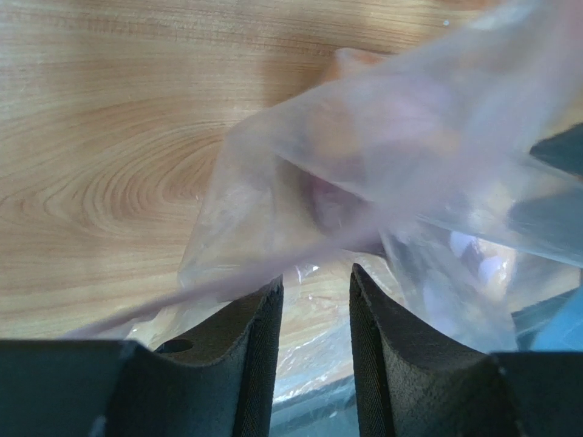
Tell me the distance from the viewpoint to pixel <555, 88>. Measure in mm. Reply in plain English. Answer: In this image, the depth of pixel <555, 88> is roughly 256 millimetres.
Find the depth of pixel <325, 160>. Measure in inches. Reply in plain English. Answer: The camera is separated from pixel <325, 160> by 7.6 inches.
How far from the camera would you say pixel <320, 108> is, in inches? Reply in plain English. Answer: In this image, the depth of pixel <320, 108> is roughly 7.1 inches.
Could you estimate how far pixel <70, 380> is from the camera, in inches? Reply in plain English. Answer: Pixel <70, 380> is at a depth of 1.3 inches.
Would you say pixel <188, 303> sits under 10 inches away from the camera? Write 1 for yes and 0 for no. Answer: 1
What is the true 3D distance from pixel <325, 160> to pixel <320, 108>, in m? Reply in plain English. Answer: Pixel <325, 160> and pixel <320, 108> sit about 0.025 metres from each other.
